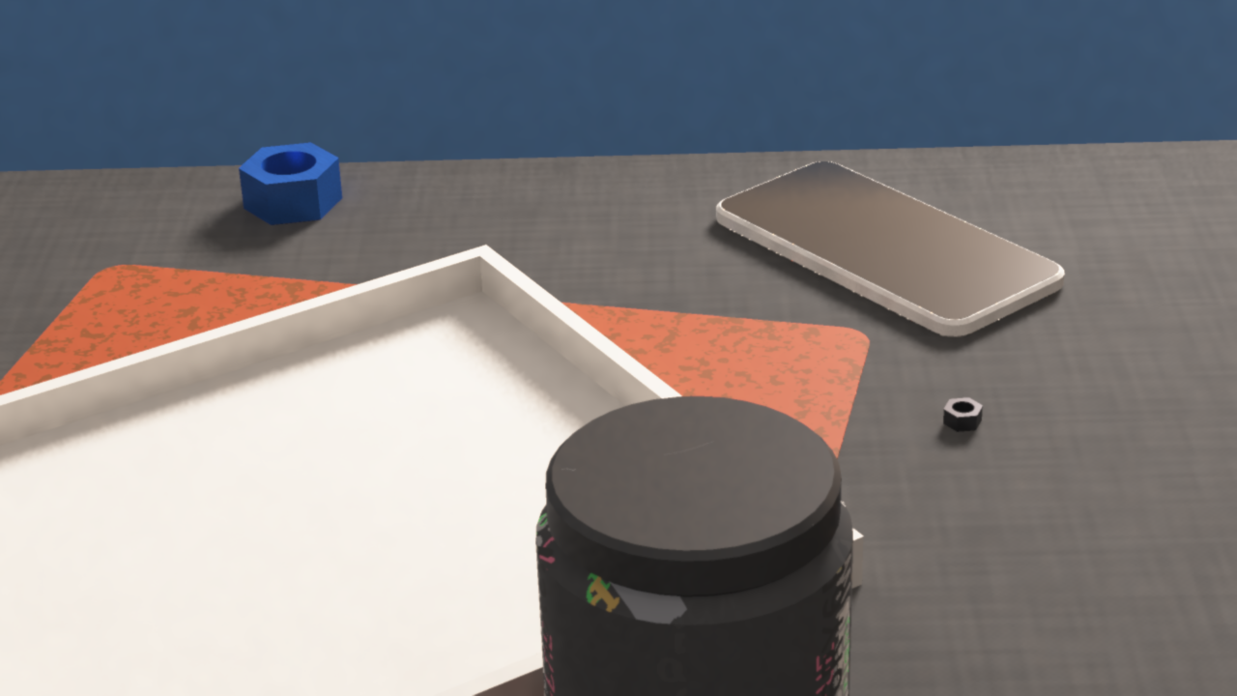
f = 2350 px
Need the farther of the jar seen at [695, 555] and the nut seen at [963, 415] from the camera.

the nut

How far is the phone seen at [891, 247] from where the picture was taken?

approx. 98.8 centimetres

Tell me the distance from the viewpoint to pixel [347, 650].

approx. 76.8 centimetres

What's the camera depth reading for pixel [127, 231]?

approx. 104.1 centimetres

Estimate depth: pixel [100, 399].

approx. 90.0 centimetres

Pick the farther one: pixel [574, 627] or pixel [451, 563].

pixel [451, 563]

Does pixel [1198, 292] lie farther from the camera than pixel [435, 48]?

no

